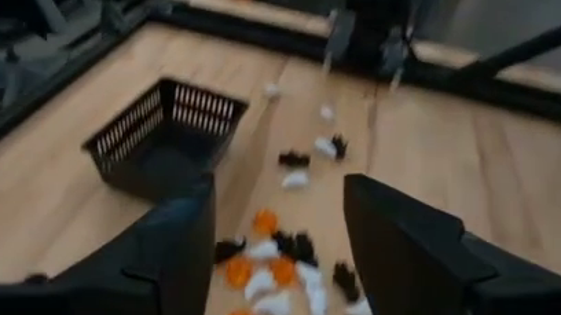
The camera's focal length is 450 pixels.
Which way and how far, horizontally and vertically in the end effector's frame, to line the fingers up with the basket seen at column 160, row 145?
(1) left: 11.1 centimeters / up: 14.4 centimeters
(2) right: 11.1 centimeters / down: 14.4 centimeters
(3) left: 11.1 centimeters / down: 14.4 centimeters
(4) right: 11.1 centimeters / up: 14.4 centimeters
3
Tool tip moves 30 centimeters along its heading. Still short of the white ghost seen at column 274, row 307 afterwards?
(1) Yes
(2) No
2
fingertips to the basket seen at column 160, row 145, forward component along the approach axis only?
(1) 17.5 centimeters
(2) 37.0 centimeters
2
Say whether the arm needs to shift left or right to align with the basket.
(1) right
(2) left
2
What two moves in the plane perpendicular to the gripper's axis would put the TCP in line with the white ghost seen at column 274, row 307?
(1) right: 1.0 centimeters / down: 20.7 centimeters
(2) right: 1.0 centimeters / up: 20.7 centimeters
1
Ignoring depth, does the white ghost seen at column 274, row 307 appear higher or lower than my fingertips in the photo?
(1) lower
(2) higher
1
